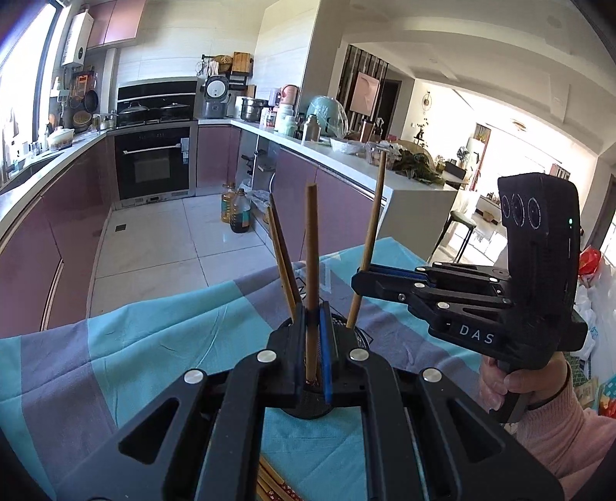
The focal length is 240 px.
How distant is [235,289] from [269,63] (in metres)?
2.381

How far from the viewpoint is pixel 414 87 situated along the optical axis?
10.693 feet

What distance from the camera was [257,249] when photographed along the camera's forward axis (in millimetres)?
1687

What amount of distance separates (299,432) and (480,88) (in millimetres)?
4497

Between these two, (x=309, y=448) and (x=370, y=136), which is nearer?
(x=309, y=448)

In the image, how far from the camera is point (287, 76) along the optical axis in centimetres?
159.4

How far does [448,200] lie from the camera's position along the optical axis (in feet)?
3.365

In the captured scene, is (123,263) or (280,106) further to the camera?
(280,106)

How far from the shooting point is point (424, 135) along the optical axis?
384.6cm

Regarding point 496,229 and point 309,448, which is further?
point 496,229

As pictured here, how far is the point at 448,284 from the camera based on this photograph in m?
0.169

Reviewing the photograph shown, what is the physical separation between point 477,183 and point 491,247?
1655 mm

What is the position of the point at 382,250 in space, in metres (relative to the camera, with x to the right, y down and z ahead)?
(0.173, 0.006, 0.549)

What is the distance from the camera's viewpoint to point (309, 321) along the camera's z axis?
119mm

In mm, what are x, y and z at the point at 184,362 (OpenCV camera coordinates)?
(-156, 141, 238)

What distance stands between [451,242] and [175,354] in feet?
11.018

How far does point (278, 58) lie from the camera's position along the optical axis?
1629 millimetres

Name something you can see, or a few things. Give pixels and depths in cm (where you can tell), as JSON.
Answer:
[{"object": "pink sleeve", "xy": [558, 424]}, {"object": "brown chopstick", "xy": [310, 250]}, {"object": "holder", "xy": [308, 412], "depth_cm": 20.7}]
